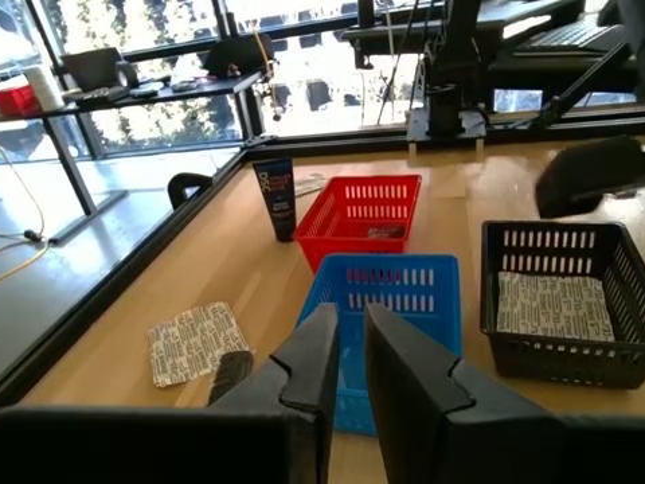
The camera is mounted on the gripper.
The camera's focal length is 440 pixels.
is the surface at 208,55 closer than 1 m to the camera
Return a boolean.
False
Depth ordering question: the surface at 575,409 in front of the surface at 434,159 relative to the camera? Return a boolean.
True
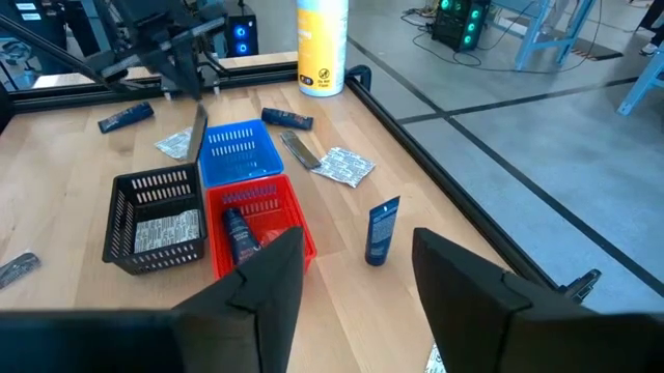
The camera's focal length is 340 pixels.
is the surface at 588,276 closer than 0.6 m to the camera
Return a boolean.
True
Depth ordering question: the surface at 619,206 in front of the surface at 398,212 relative to the camera? Return a boolean.
False
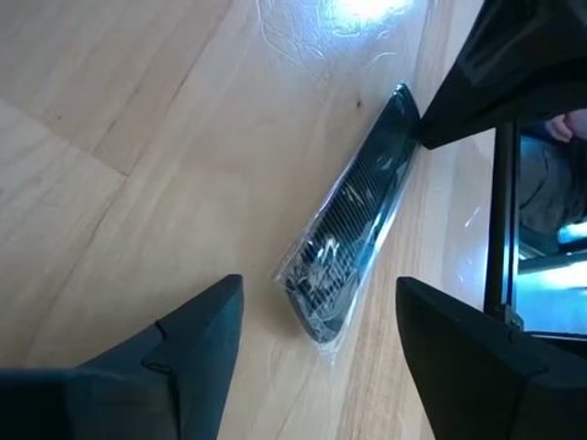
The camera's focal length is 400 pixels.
is the surface at 388,50 closer than 0.1 m to the camera
Return a boolean.
False
Depth ordering question: the surface at 99,282 in front of the surface at 286,220 relative to the camera? Return a boolean.
True
